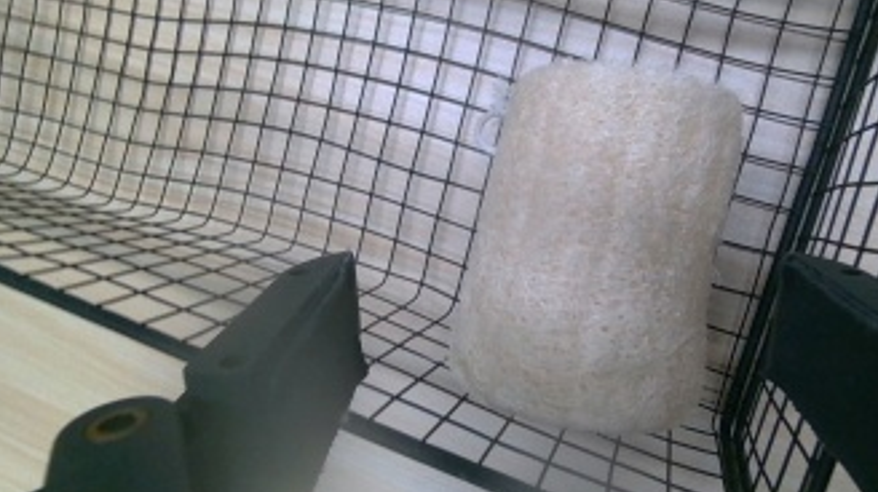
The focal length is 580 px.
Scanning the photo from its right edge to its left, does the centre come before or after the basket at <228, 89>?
before
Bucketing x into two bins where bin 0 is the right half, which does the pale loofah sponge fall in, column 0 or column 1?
column 0
